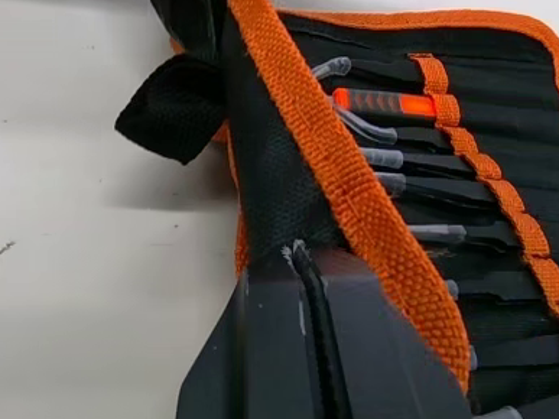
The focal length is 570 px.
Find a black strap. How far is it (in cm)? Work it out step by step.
Pixel: (168, 110)
Endpoints: (147, 150), (212, 64)
Size in the image = √((212 - 147)² + (150 - 64)²) = 108 px
True size ≈ 2.8 cm
Depth = focal length × true size / size in the image = 570 × 2.8 / 108 = 14.8 cm
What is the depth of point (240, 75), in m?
0.134
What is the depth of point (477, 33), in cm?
21.9
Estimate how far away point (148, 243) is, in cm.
13.8
